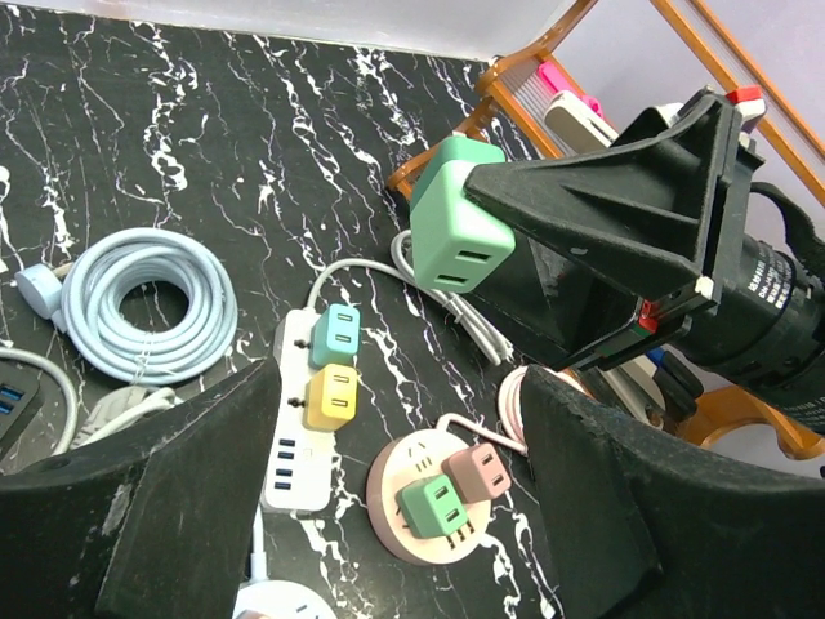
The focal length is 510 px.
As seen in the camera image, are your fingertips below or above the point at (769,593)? The fingertips appear above the point at (769,593) in the camera image.
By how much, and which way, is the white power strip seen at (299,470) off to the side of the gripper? Estimate: 7.5 cm left.
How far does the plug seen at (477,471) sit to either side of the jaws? 6.0 cm right or so.
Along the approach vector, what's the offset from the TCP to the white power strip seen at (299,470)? Close to 6.9 cm.
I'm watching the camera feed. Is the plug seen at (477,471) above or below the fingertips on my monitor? In the frame, the plug seen at (477,471) is below the fingertips.
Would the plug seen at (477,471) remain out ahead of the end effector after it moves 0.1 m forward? Nope.
